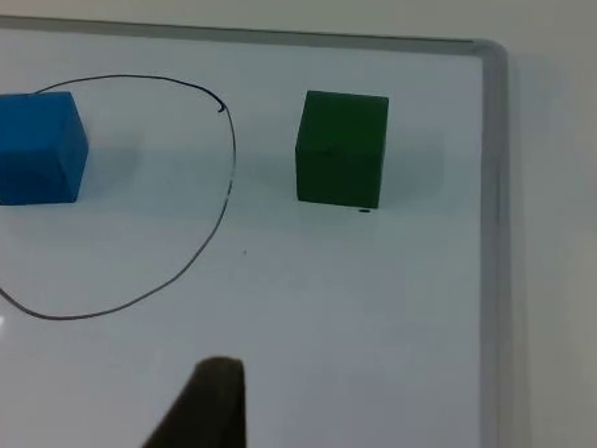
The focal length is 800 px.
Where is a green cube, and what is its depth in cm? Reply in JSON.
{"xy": [341, 149], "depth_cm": 45.1}
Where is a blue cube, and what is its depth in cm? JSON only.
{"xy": [33, 149], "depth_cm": 46.7}
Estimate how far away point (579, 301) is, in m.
0.436
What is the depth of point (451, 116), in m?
0.535
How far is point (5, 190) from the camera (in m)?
0.494
